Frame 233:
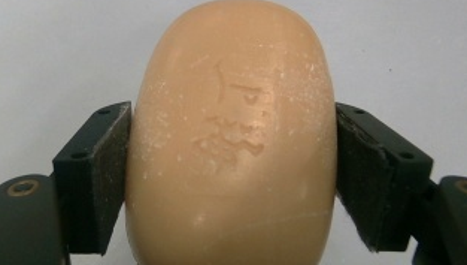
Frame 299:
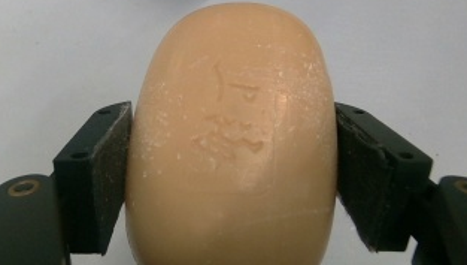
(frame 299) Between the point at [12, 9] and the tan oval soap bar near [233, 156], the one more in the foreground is the tan oval soap bar near [233, 156].
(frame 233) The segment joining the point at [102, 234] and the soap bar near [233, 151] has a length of 4cm.
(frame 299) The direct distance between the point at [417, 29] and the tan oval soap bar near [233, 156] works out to 21cm.
